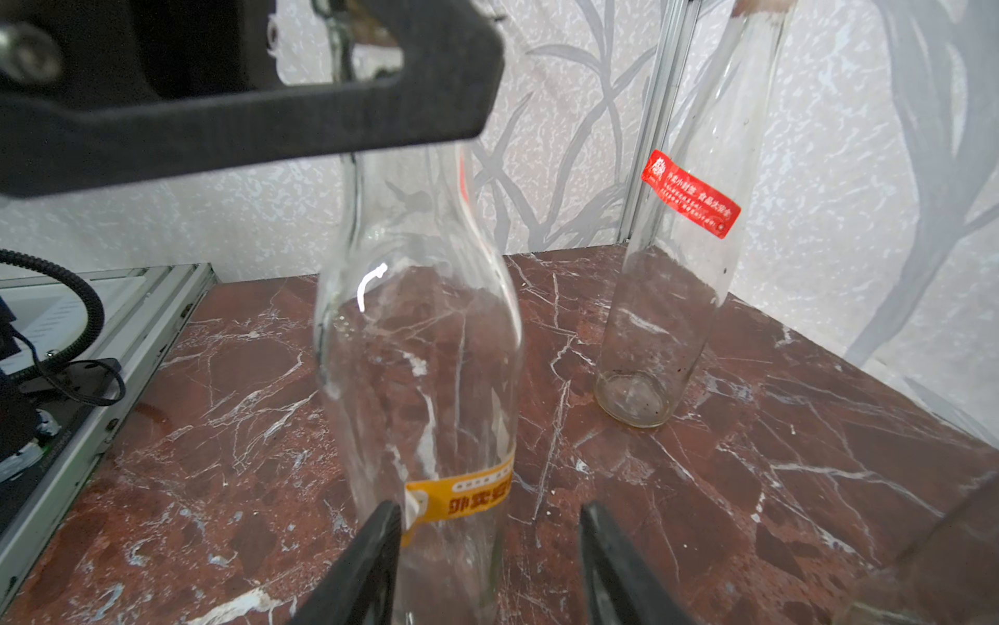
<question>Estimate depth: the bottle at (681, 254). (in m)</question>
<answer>0.234</answer>
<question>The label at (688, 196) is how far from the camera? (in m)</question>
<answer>0.219</answer>
